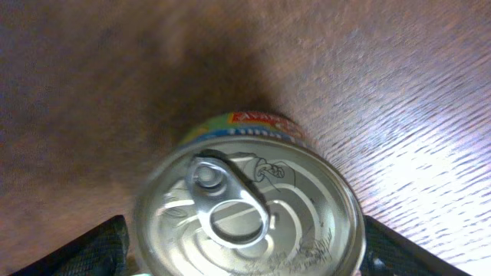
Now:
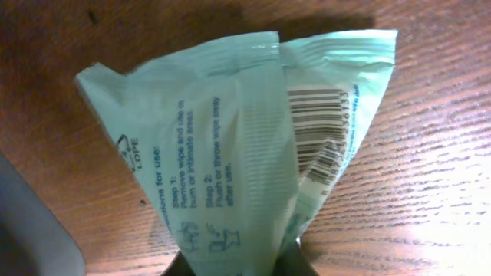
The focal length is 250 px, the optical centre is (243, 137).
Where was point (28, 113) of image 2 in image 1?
out of view
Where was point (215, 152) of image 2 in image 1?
out of view
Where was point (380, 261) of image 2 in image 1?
out of view
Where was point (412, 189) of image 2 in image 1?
out of view
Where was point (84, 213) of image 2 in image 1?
out of view
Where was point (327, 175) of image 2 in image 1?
out of view
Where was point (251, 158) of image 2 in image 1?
out of view
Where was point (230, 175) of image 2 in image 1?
out of view
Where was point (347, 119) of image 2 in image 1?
out of view
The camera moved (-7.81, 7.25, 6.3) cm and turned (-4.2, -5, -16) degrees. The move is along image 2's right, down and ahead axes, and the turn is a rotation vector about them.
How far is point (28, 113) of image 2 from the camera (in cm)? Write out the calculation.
Same point in image 1: out of view, so can't triangulate
Estimated depth ~ 11.7 cm
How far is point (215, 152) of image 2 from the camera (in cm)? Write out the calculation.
Same point in image 1: out of view, so can't triangulate
Estimated depth ~ 6.8 cm
